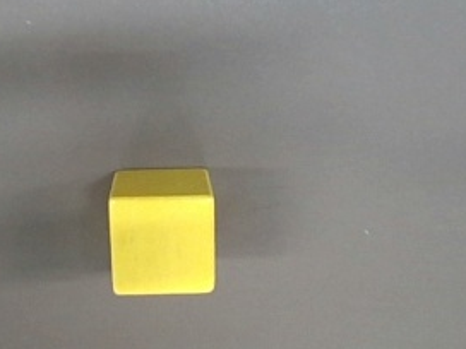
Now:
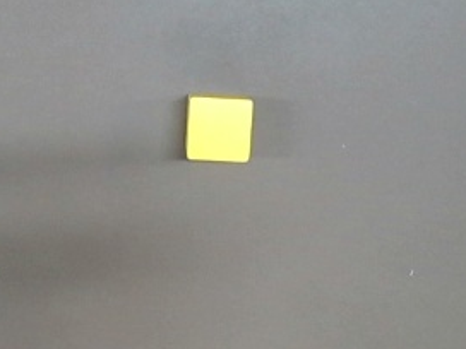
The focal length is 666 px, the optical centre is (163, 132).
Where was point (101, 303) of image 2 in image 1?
out of view
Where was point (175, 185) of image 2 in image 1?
[108, 308]
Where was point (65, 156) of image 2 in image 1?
out of view
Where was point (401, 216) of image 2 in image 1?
[457, 328]
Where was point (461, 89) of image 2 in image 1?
out of view
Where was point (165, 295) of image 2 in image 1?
out of view
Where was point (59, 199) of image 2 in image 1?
out of view
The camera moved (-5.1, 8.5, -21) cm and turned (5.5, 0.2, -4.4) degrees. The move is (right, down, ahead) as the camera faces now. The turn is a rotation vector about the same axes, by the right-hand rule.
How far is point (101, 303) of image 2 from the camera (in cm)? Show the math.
In image 1: out of view, so can't triangulate
Depth ~ 58.3 cm
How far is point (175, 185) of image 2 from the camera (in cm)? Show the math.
In image 1: (108, 308)
Lens distortion: small
Without the rotation = (108, 308) rotated by (-5.5, -0.2, 4.4) degrees = (88, 373)
Parallax in y = 373 - 185 = 188 px
Pixels from centre = 373 - 132 = 241 px
Depth = (focal length * move down - pixels from centre * move ahead) / parallax = (666 * 8.5 - 241 * (-21)) / 188 = (5661 - (-5061)) / 188 = 10722 / 188 = 57.0 cm
